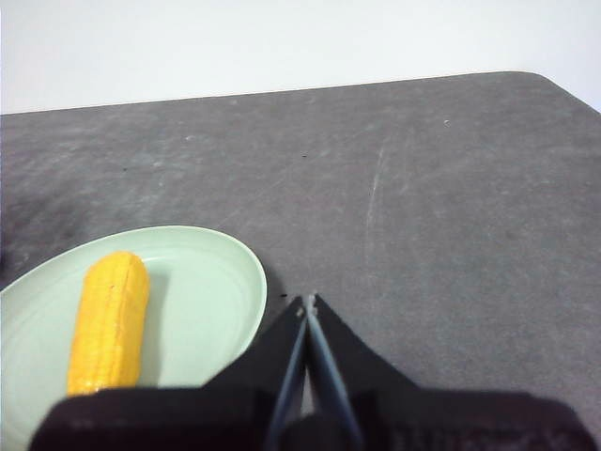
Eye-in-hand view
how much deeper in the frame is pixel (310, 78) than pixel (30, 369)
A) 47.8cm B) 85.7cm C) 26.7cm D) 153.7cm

A)

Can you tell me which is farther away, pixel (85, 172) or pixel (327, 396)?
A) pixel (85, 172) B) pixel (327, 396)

A)

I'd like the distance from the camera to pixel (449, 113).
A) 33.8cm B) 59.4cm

B)

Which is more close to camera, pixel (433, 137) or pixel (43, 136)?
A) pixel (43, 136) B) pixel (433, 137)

B)

